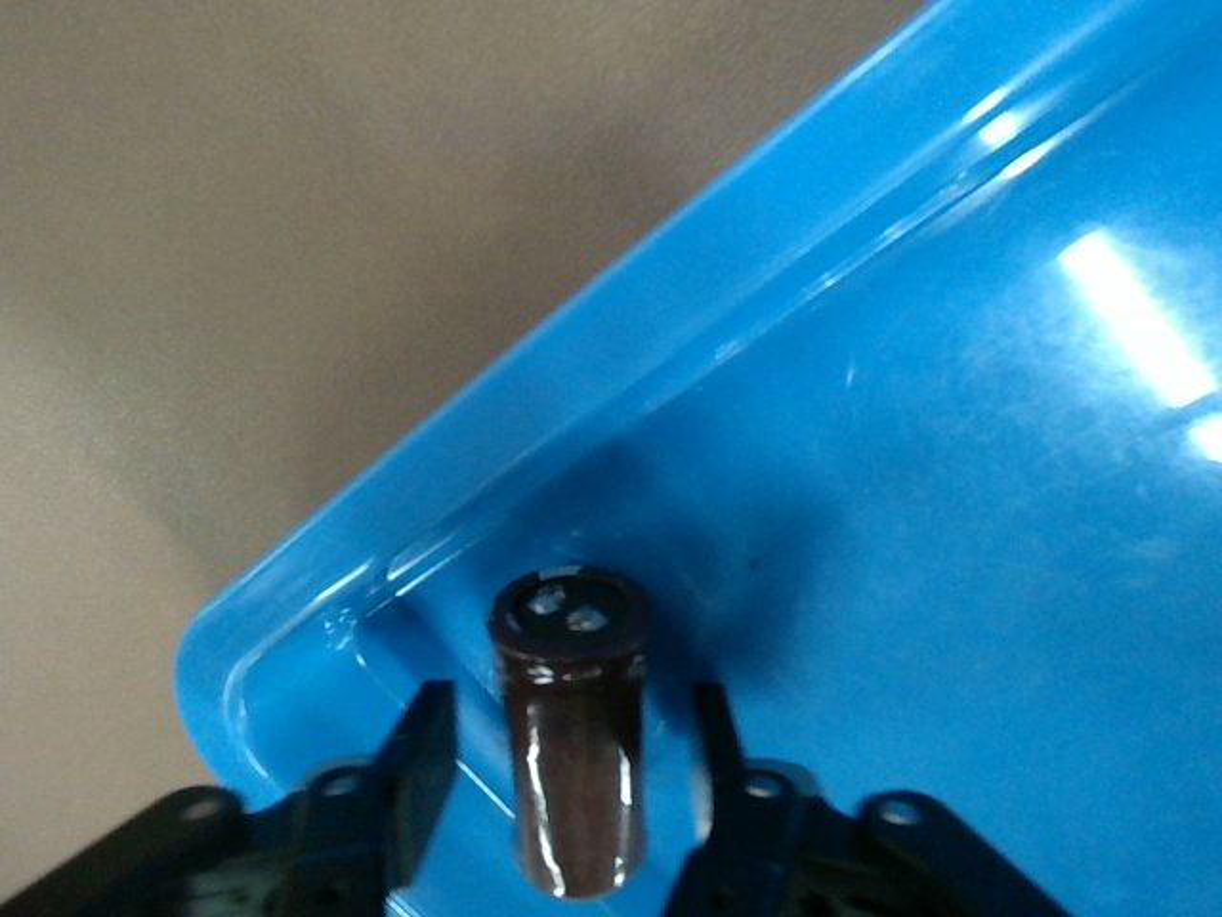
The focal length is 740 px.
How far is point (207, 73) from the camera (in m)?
0.124
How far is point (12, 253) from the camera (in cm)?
14.6
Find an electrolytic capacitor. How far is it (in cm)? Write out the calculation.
Pixel: (569, 746)
Endpoints: (508, 734), (642, 734)
Size in the image = 642 - 508 = 134 px
Physical size ~ 2.3 cm
Distance from the camera = focal length * physical size / size in the image = 740 * 2.3 / 134 = 12.7 cm
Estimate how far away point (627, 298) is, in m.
0.094
